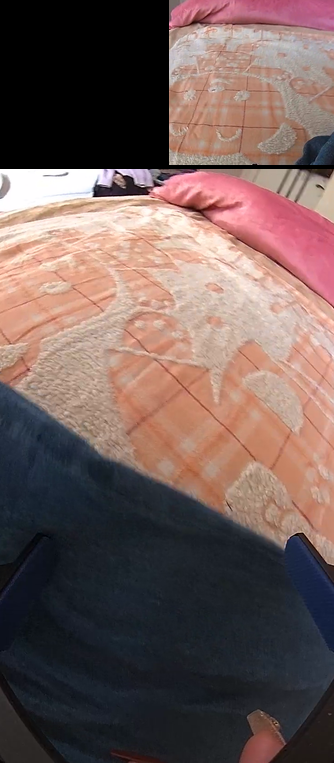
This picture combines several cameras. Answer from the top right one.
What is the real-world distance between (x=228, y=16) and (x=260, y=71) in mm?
445

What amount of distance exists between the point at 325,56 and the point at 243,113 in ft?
0.874

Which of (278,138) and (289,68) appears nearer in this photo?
(278,138)

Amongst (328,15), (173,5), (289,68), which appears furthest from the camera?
(173,5)

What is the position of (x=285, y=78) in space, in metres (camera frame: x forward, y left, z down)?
(0.322, -0.060, -0.009)

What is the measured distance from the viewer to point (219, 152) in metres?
0.190

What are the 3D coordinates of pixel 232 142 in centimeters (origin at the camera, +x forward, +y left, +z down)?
(20.1, 2.3, 6.9)

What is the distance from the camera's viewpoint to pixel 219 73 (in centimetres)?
34.3

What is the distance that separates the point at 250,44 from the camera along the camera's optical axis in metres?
0.473

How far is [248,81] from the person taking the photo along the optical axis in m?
0.313

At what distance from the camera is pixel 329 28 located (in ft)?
2.158

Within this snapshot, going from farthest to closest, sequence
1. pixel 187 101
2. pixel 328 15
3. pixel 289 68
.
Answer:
pixel 328 15, pixel 289 68, pixel 187 101

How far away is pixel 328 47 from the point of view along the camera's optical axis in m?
0.467

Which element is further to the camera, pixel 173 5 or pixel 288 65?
pixel 173 5

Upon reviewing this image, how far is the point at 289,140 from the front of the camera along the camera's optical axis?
19.9 cm

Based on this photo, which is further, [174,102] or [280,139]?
[174,102]

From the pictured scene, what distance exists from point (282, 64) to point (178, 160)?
0.875 ft

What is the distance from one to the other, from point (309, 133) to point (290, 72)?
15.4cm

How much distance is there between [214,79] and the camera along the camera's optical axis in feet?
1.068

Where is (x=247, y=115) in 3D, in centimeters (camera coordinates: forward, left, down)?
(24.0, 0.6, 4.4)

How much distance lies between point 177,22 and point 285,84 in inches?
26.53

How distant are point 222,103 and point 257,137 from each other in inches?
3.28

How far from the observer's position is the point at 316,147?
128 millimetres
